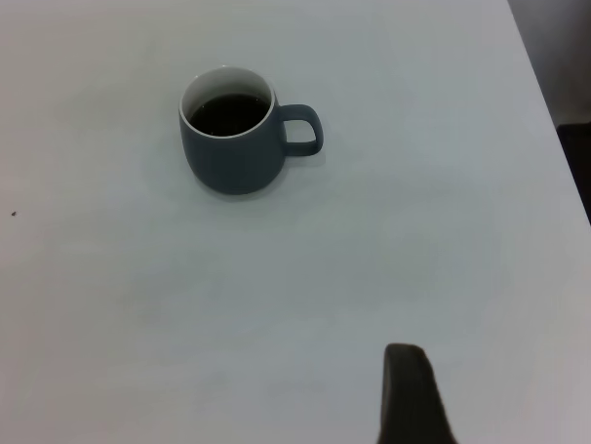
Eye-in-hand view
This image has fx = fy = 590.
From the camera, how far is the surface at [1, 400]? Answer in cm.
Roughly 46.7 cm
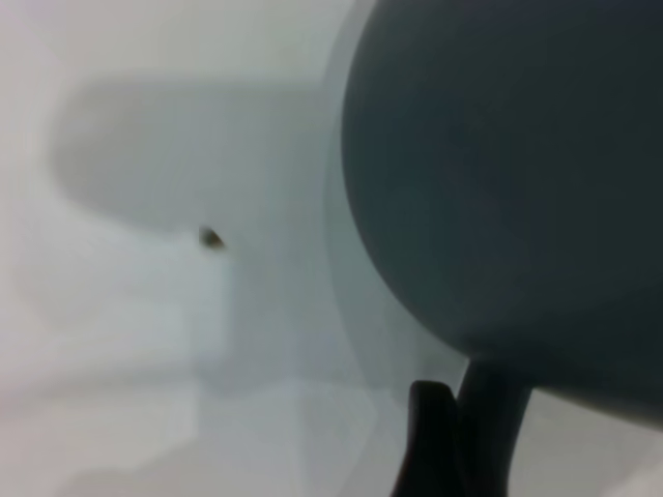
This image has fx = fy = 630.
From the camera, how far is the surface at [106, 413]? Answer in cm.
Roughly 14.3 cm
